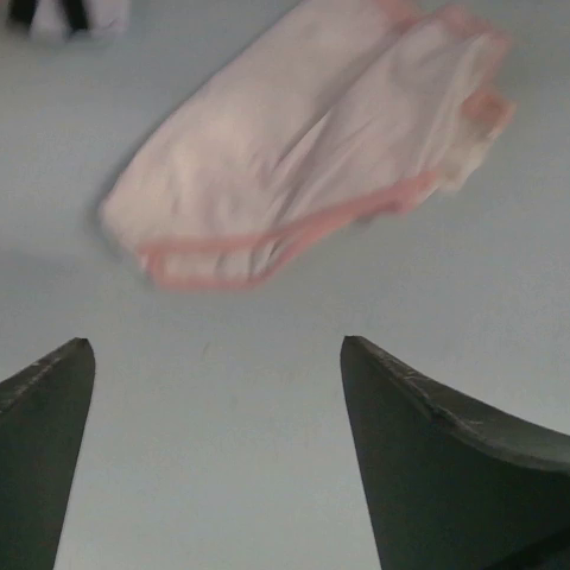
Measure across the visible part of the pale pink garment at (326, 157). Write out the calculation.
Real span ≈ 13.5 cm
Opposite edges: (240, 55), (374, 214)
Span in the image = √((374 - 240)² + (214 - 55)²) = 208 px
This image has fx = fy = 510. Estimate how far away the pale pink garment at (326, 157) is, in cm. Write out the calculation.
Depth = focal length · real span / span in the image = 510 · 13.5 / 208 = 33.1 cm
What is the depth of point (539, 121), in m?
0.296
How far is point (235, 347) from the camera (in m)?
0.324
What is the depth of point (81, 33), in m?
0.356
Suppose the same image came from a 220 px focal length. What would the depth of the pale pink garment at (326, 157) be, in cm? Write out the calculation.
Depth = focal length · real span / span in the image = 220 · 13.5 / 208 = 14.3 cm
